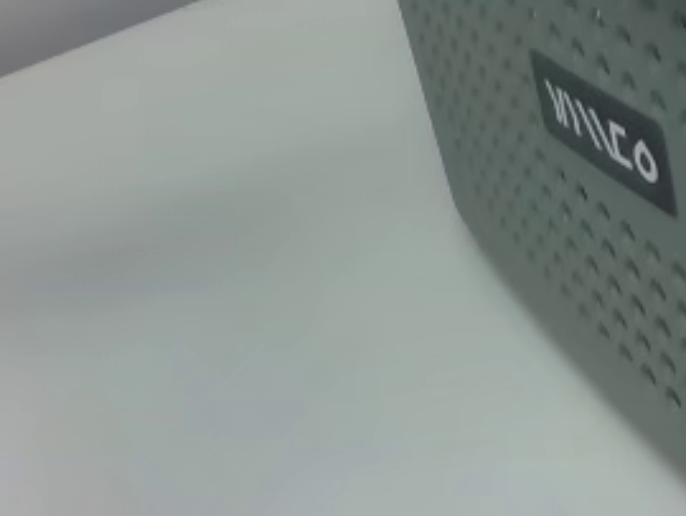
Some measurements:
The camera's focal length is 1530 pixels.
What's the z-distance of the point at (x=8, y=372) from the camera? 19.2 inches.
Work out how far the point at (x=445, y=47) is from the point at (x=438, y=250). 3.6 inches.
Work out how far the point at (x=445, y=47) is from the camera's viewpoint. 15.9 inches.
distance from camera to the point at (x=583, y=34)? 12.0 inches.
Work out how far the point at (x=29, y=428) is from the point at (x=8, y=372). 1.3 inches.
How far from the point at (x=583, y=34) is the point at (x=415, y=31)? 5.0 inches.
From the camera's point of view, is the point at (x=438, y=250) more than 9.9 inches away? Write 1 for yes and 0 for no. 1
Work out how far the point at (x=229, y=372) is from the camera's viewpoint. 18.0 inches.
